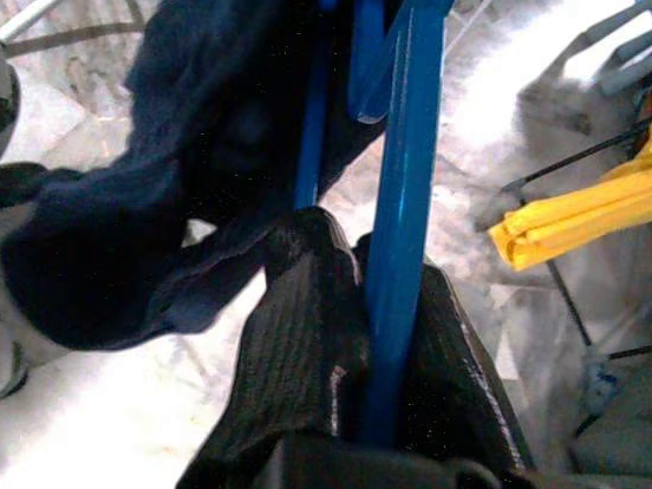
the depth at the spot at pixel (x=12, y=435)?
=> Maybe 25.4 in.
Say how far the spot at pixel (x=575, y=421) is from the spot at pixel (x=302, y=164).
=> ~43.3 in
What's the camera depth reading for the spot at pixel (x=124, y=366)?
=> About 29.5 in.
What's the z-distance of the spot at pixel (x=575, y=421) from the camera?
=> 39.8 in, roughly.
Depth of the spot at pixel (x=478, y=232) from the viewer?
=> 44.2 in, roughly.
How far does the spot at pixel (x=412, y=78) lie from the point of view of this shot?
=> The spot at pixel (x=412, y=78) sits about 2.9 in away.
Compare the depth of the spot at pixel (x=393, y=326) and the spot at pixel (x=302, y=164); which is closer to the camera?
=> The spot at pixel (x=393, y=326) is in front.
